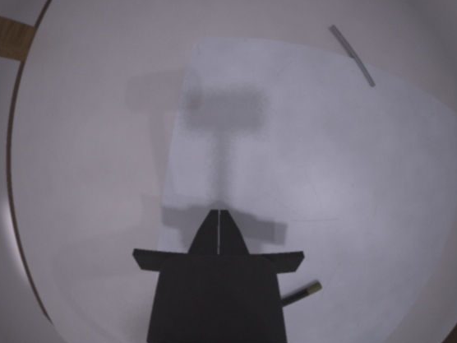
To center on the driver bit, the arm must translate right.
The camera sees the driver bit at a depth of 11.0 cm.
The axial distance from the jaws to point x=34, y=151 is 14.4 cm.
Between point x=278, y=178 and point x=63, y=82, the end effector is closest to point x=278, y=178.
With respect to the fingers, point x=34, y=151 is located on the left.
